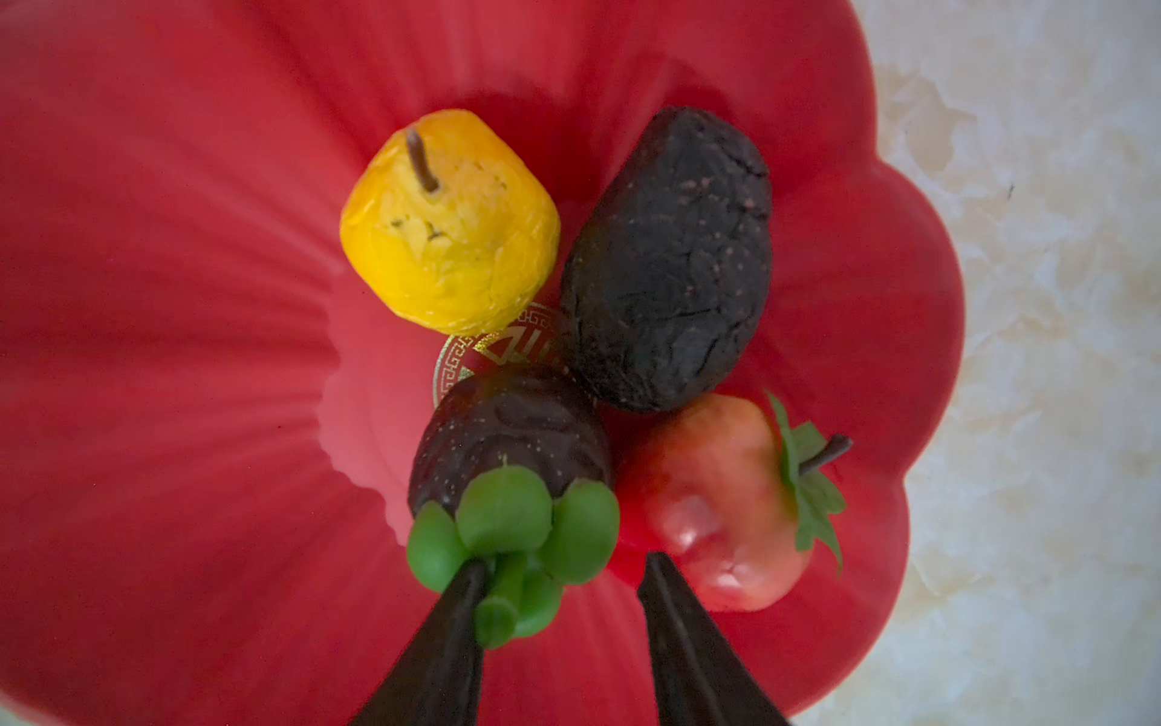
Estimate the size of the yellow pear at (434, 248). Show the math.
Actual size ≈ 4.8 cm
Edges: (383, 301), (521, 160)
Size in the image = sqrt((521 - 383)^2 + (301 - 160)^2) = 197 px
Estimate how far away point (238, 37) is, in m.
0.088
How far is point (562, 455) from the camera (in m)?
0.096
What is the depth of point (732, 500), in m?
0.110
